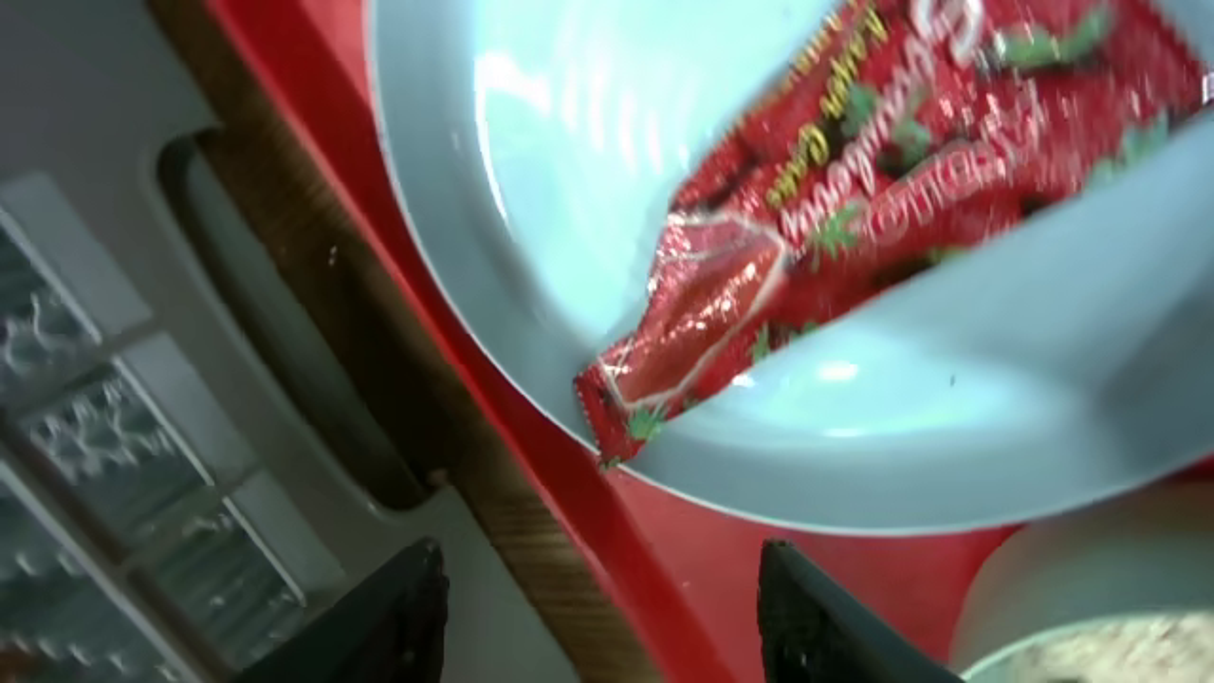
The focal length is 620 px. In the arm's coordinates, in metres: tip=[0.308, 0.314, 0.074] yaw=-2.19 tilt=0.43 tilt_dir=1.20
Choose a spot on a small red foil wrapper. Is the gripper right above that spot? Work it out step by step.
Small red foil wrapper: at (854, 211)
Going straight down, the gripper lands at: (710, 369)
Offset right in the image ≈ 0.023 m
Offset up in the image ≈ 0.041 m
Image right, in the arm's axes = (cos(yaw), sin(yaw)) = (cos(-2.19), sin(-2.19)) = (-0.580, -0.814)
Image up, in the arm's axes = (-sin(yaw), cos(yaw)) = (0.814, -0.580)
Move = offset right × image right + offset up × image up = 0.023 × (-0.580, -0.814) + 0.041 × (0.814, -0.580) = (0.020, -0.043) m
Goal = tip + move = (0.308, 0.314) + (0.020, -0.043) = (0.328, 0.271) m
Length of the move = √(0.020² + (-0.043)²) = 0.047 m
Lined up (within 0.02 m)? 0.047 ≥ 0.02, so no
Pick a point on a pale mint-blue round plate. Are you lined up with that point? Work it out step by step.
Pale mint-blue round plate: at (552, 152)
Going straight down, the gripper lands at: (710, 369)
Offset right in the image ≈ -0.048 m
Offset up in the image ≈ 0.041 m
Image right, in the arm's axes = (cos(yaw), sin(yaw)) = (cos(-2.19), sin(-2.19)) = (-0.580, -0.814)
Image up, in the arm's axes = (-sin(yaw), cos(yaw)) = (0.814, -0.580)
Move = offset right × image right + offset up × image up = -0.048 × (-0.580, -0.814) + 0.041 × (0.814, -0.580) = (0.061, 0.015) m
Goal = tip + move = (0.308, 0.314) + (0.061, 0.015) = (0.369, 0.329) m
Length of the move = √(0.061² + 0.015²) = 0.063 m
Lined up (within 0.02 m)? 0.063 ≥ 0.02, so no
